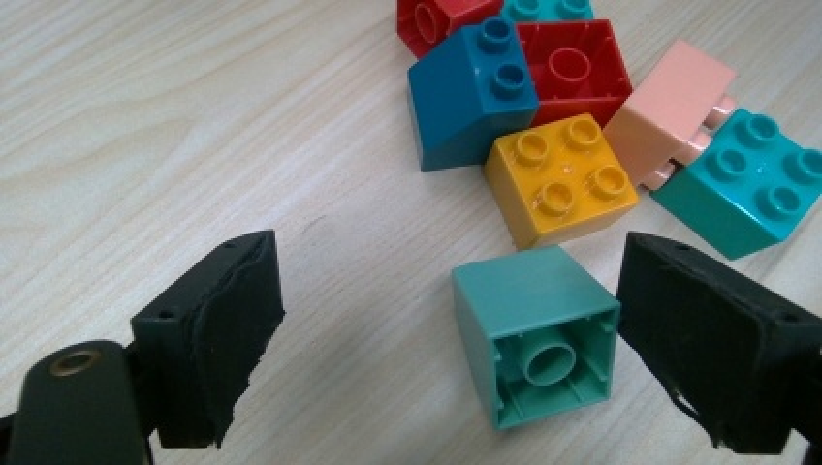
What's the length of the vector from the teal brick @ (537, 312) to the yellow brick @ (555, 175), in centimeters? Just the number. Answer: 5.1
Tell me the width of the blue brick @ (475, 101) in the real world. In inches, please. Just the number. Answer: 1.4
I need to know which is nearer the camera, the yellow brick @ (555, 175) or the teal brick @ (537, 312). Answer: teal brick
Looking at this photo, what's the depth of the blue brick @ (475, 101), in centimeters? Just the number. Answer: 11.7
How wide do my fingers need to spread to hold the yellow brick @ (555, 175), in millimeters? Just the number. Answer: 36
